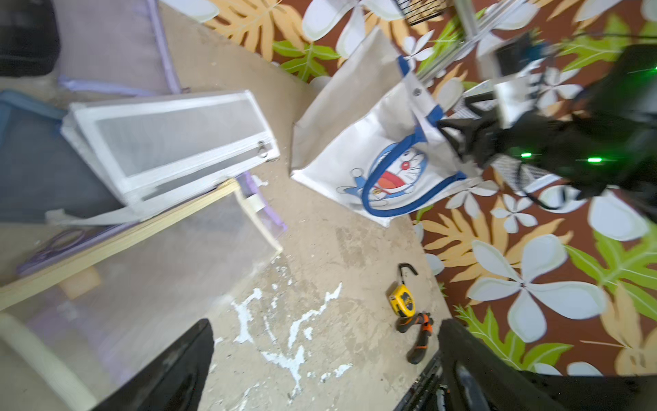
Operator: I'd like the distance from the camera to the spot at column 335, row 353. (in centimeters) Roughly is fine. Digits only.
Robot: 34
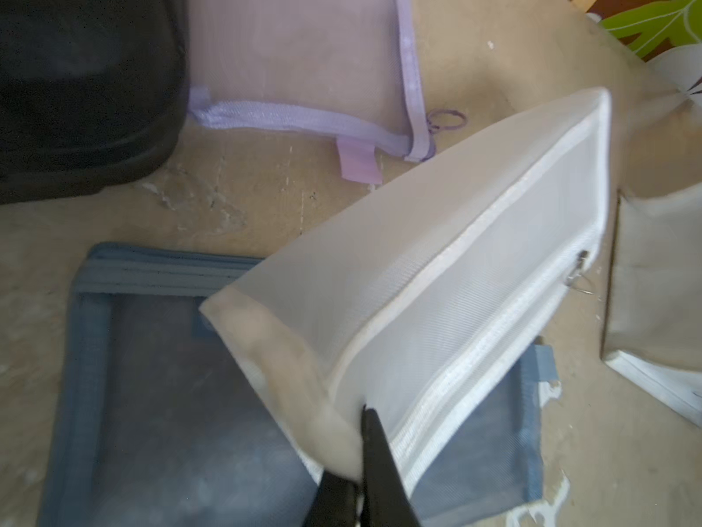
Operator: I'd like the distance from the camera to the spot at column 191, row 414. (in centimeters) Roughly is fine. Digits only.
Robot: 11
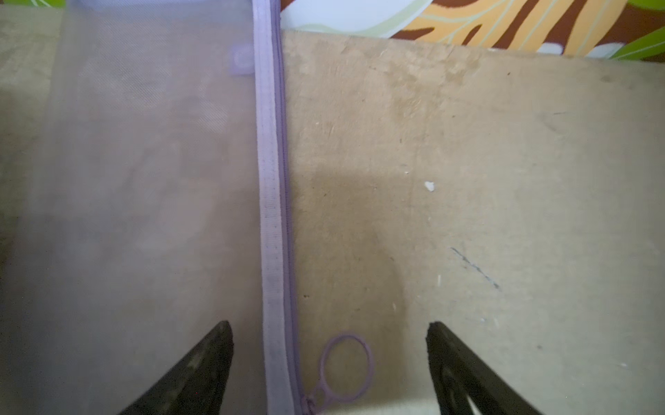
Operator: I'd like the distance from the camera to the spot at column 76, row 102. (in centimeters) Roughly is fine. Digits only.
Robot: 12
